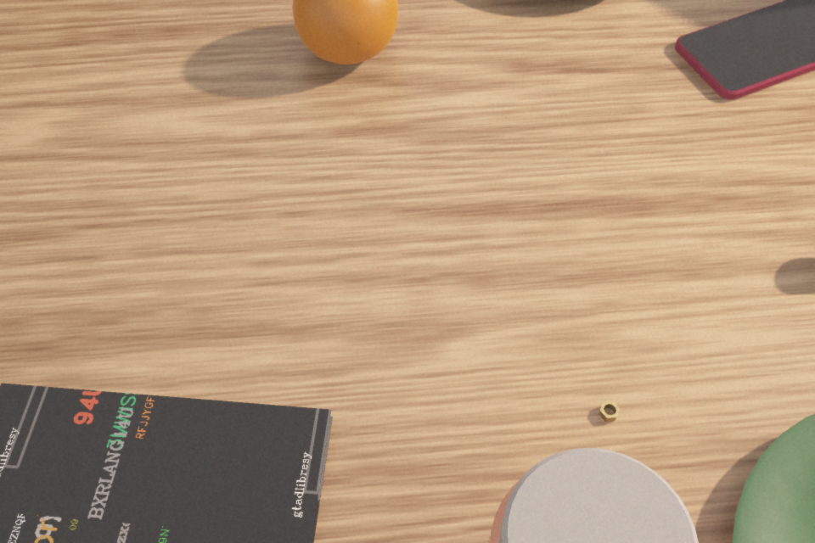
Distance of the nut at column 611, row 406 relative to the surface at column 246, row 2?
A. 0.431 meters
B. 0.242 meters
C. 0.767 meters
A
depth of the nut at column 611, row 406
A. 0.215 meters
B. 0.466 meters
B
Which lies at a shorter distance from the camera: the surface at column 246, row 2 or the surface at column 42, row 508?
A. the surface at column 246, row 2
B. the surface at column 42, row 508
B
